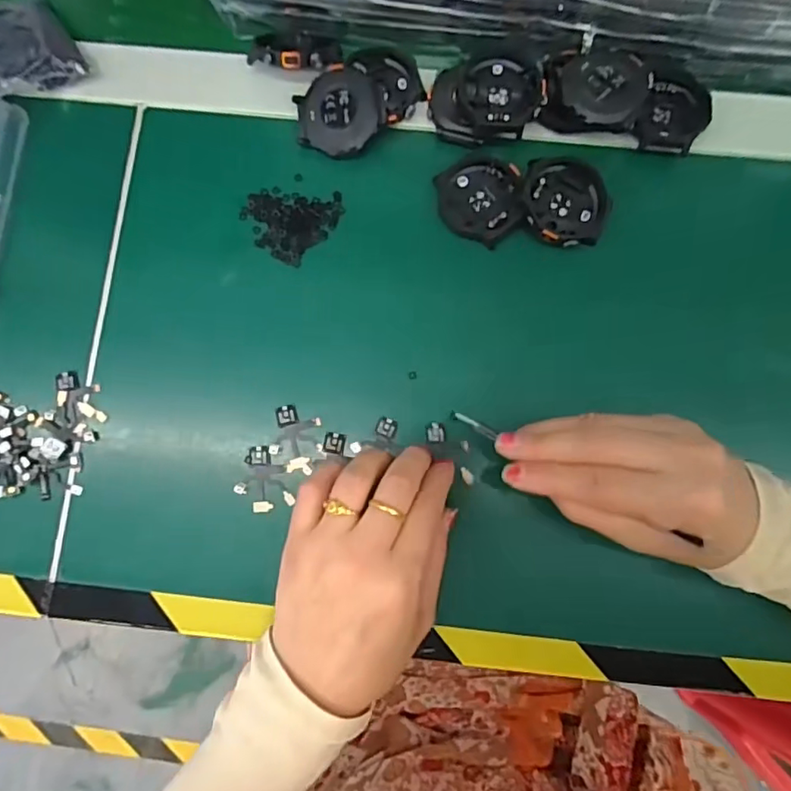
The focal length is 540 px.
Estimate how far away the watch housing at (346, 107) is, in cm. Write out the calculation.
Edges: (342, 66), (342, 158)
Actual span ≈ 5.4 cm
Span in the image = 158 - 66 = 92 px
Distance = focal length * actual span / span in the image = 540 * 5.4 / 92 = 31.7 cm
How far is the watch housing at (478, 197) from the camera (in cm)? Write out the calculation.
Edges: (488, 156), (488, 249)
Actual span ≈ 5.4 cm
Span in the image = 249 - 156 = 93 px
Distance = focal length * actual span / span in the image = 540 * 5.4 / 93 = 31.4 cm
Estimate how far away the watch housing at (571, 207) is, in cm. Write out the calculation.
Edges: (521, 200), (610, 200)
Actual span ≈ 5.1 cm
Span in the image = 610 - 521 = 89 px
Distance = focal length * actual span / span in the image = 540 * 5.1 / 89 = 30.9 cm
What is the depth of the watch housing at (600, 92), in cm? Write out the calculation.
Edges: (546, 92), (648, 92)
Actual span ≈ 5.9 cm
Span in the image = 648 - 546 = 102 px
Distance = focal length * actual span / span in the image = 540 * 5.9 / 102 = 31.2 cm
